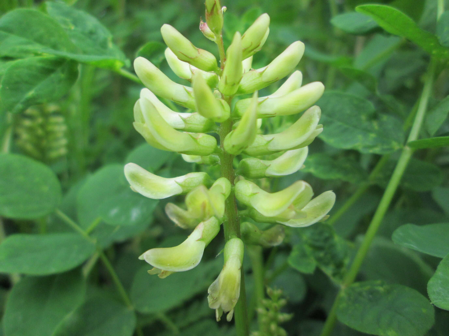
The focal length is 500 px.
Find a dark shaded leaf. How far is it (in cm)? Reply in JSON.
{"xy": [358, 125], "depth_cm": 10.1}
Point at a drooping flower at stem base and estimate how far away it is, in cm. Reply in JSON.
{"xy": [227, 281], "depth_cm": 7.5}
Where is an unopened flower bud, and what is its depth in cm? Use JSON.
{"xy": [287, 101], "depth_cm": 8.0}
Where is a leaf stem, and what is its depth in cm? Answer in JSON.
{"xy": [115, 279], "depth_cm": 10.8}
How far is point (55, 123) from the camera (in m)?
0.149
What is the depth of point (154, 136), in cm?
7.7
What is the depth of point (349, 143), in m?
0.099
